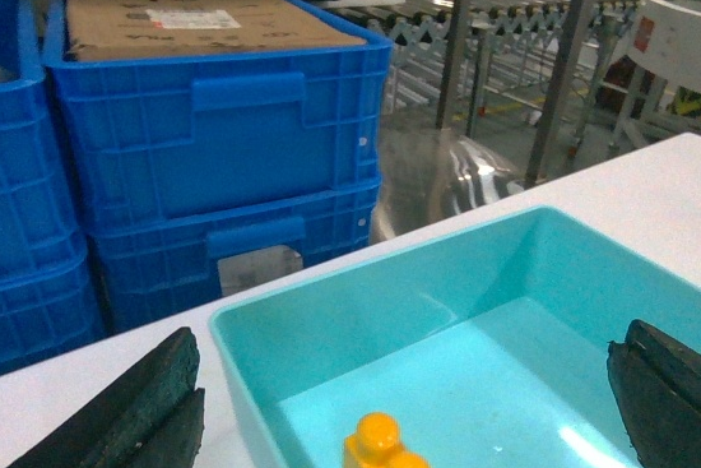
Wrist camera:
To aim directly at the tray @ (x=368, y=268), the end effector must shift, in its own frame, down.
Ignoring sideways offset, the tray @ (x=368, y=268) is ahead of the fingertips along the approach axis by 23 cm.
